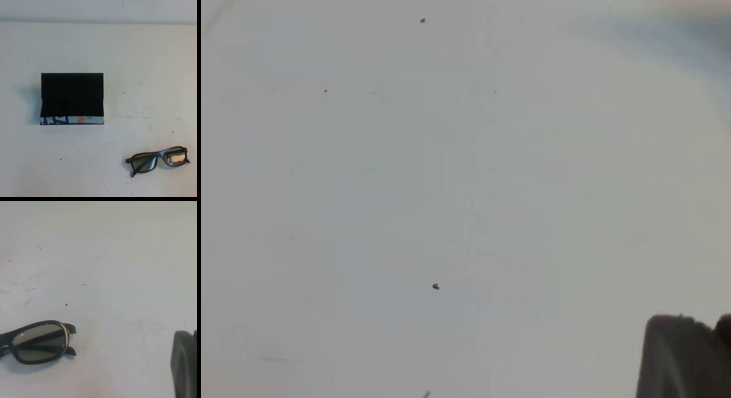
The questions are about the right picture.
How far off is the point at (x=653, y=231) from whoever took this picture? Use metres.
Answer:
0.286 m
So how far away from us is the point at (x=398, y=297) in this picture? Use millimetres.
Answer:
271 mm
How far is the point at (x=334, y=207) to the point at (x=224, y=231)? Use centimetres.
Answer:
4.6 cm
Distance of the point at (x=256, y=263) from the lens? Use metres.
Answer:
0.288 m
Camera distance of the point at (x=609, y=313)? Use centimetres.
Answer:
26.0 cm
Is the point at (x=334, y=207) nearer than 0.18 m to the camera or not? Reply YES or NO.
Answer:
NO
